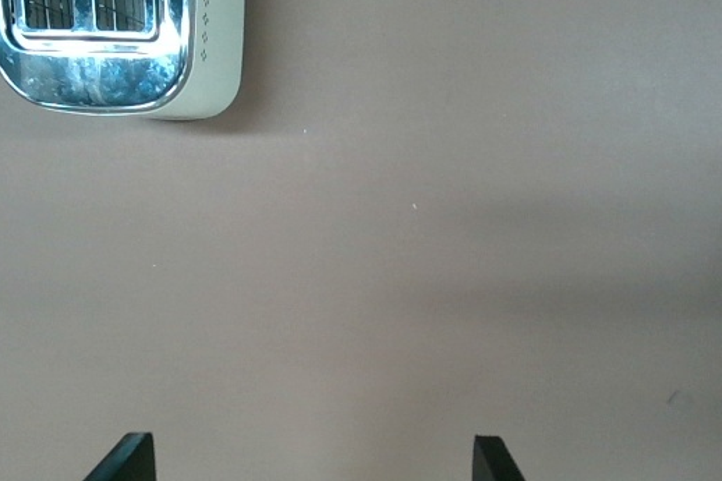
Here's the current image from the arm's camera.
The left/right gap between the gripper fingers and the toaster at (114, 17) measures 0.161 metres to the left.
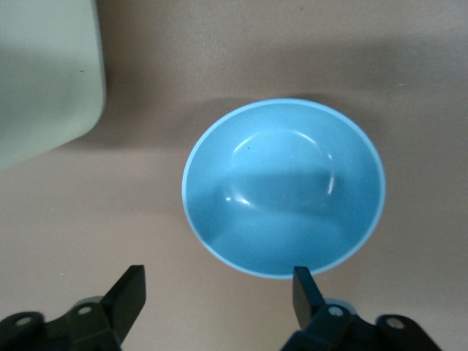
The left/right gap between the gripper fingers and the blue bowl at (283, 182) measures 0.049 metres to the right.
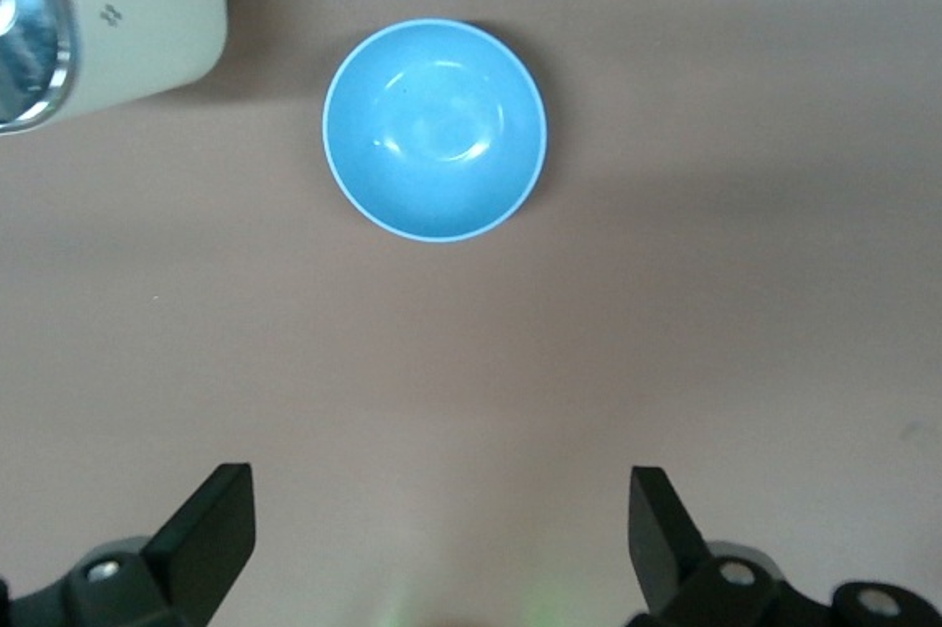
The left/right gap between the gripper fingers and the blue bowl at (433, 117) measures 0.021 metres to the left.
